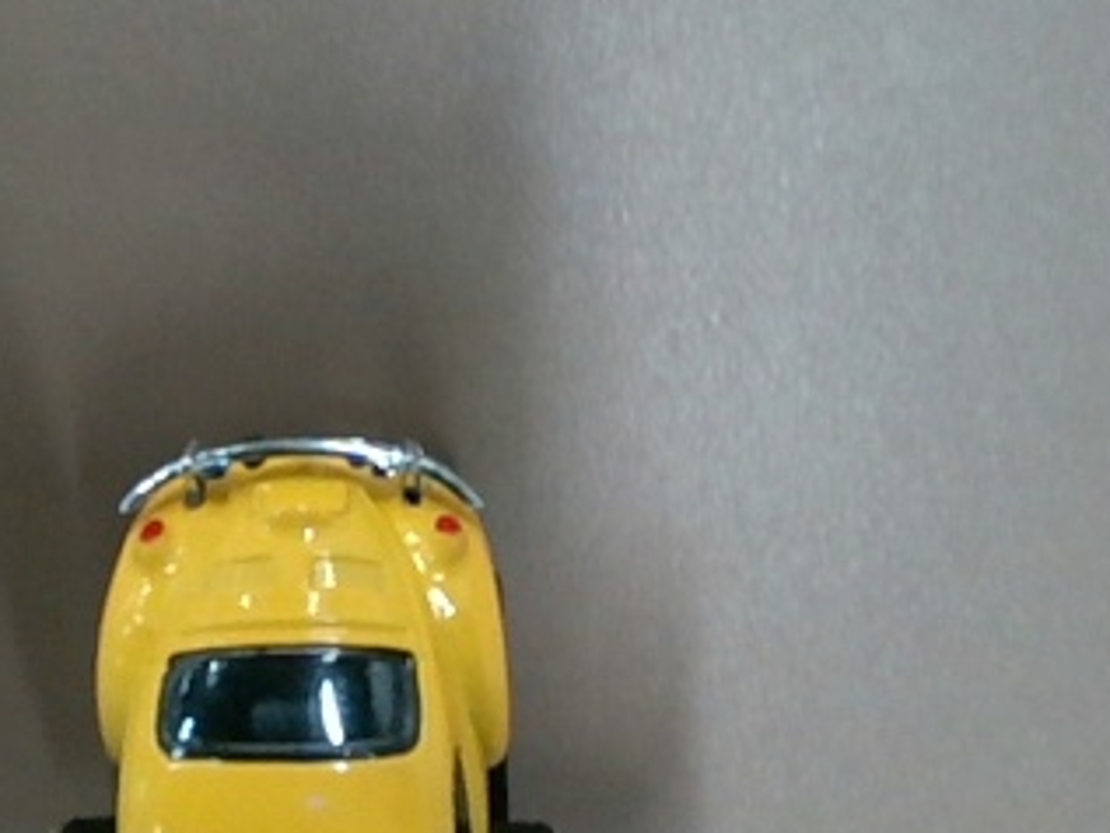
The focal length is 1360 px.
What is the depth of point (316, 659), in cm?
13.2
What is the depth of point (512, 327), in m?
0.16
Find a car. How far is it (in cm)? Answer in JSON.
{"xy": [299, 719], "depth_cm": 13.0}
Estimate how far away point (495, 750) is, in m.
0.14
